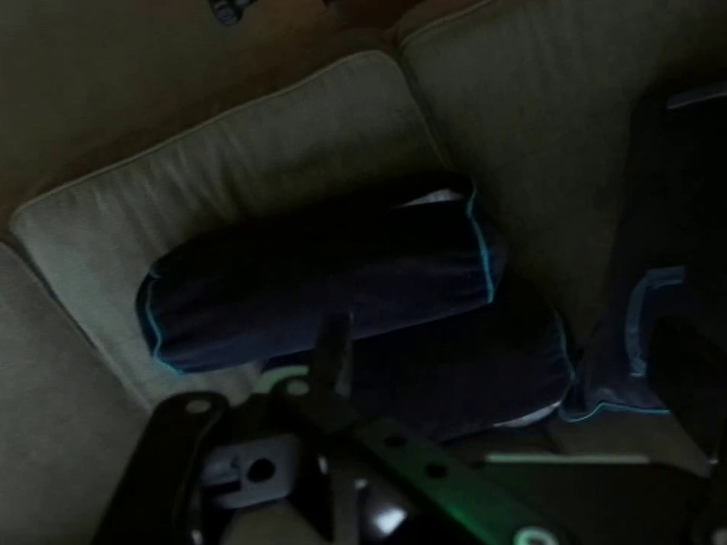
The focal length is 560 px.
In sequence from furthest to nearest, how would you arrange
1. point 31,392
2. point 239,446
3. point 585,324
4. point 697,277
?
point 31,392 → point 585,324 → point 697,277 → point 239,446

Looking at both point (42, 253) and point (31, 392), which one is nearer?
point (42, 253)

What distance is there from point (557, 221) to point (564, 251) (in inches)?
1.74

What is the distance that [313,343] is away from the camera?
0.673 meters

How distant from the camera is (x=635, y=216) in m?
0.559

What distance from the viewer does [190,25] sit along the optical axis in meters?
1.067

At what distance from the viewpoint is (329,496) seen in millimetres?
101

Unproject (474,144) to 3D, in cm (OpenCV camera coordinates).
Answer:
(14.1, -16.2, 69.8)

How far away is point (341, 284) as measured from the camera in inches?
24.88

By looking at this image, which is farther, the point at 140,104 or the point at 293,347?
the point at 140,104

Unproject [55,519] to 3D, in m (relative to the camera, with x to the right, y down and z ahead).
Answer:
(-0.501, 0.405, 0.937)

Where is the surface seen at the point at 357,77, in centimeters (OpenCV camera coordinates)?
(-0.6, -23.3, 66.6)

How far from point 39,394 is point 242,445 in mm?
878

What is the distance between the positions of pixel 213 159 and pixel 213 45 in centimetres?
46.8

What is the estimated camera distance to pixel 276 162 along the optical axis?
70.8 cm

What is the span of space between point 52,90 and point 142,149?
533 mm

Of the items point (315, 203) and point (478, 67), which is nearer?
point (478, 67)

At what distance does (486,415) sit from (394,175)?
32.3cm

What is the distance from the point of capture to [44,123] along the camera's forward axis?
1154mm

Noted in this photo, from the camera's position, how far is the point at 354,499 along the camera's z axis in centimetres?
9.8

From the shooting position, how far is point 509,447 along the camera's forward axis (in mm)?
767

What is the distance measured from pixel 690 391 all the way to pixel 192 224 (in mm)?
690

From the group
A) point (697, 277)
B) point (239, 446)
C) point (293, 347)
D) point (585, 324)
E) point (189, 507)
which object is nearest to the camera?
point (189, 507)
